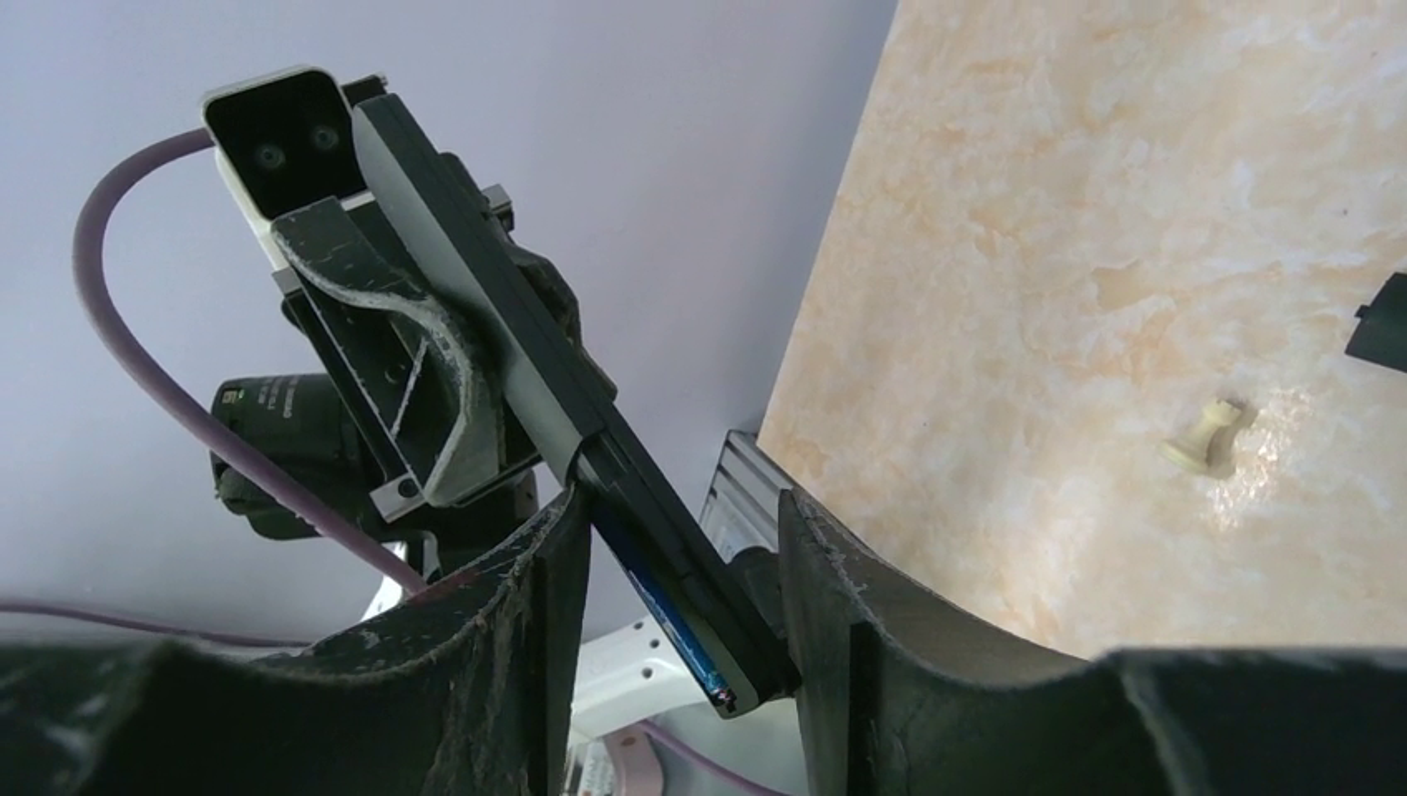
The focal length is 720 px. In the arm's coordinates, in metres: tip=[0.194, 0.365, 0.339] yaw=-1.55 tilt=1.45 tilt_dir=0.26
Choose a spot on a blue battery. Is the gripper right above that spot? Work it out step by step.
Blue battery: at (672, 624)
Going straight down, the gripper lands at: (1402, 610)
Error right in the picture ≈ 0.005 m (measured in the arm's xy plane; from this camera angle, the point appears left of the landing spot)
Error up in the picture ≈ -0.026 m
Picture right, in the arm's axes = (cos(yaw), sin(yaw)) = (cos(-1.55), sin(-1.55)) = (0.021, -1.000)
Picture up, in the arm's axes = (-sin(yaw), cos(yaw)) = (1.000, 0.021)
Move = error right × picture right + error up × picture up = 0.005 × (0.021, -1.000) + (-0.026) × (1.000, 0.021) = (-0.026, -0.006) m
New position = tip + move = (0.194, 0.365) + (-0.026, -0.006) = (0.168, 0.359) m
Length of the move = √((-0.026)² + (-0.006)²) = 0.027 m
Lined up (within 0.02 m)? 0.027 ≥ 0.02, so no
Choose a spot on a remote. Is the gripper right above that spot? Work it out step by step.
Remote: at (500, 332)
Going straight down, the gripper lands at: (1402, 610)
Error right in the picture ≈ 0.003 m
Error up in the picture ≈ 0.027 m
Picture right, in the arm's axes = (cos(yaw), sin(yaw)) = (cos(-1.55), sin(-1.55)) = (0.021, -1.000)
Picture up, in the arm's axes = (-sin(yaw), cos(yaw)) = (1.000, 0.021)
Move = error right × picture right + error up × picture up = 0.003 × (0.021, -1.000) + 0.027 × (1.000, 0.021) = (0.027, -0.002) m
New position = tip + move = (0.194, 0.365) + (0.027, -0.002) = (0.221, 0.363) m
Length of the move = √(0.027² + (-0.002)²) = 0.027 m
Lined up (within 0.02 m)? 0.027 ≥ 0.02, so no
